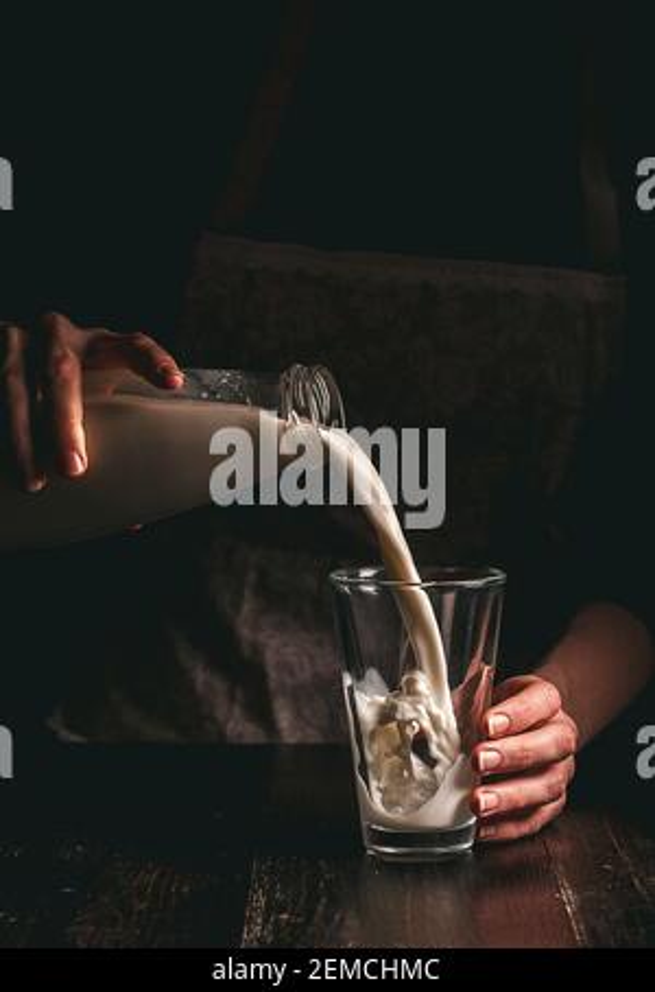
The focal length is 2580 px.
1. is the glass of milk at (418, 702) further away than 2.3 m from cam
Nope.
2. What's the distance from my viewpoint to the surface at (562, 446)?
~1.7 m.
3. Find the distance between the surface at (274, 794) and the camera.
~1.4 m.
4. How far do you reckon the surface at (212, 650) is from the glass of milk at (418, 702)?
~0.5 m.
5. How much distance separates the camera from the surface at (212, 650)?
~1.7 m.
